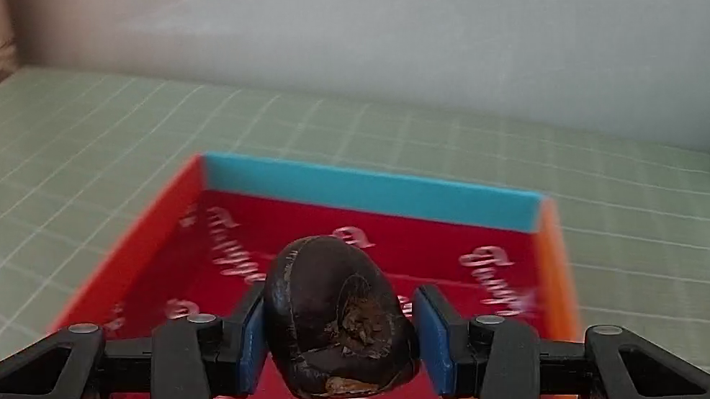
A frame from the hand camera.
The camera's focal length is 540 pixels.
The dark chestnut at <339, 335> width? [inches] Maybe 1.3 in.
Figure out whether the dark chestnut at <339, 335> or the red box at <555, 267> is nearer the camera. The nearer one is the dark chestnut.
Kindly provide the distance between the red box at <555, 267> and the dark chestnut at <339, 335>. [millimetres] Straight line: 113 mm.
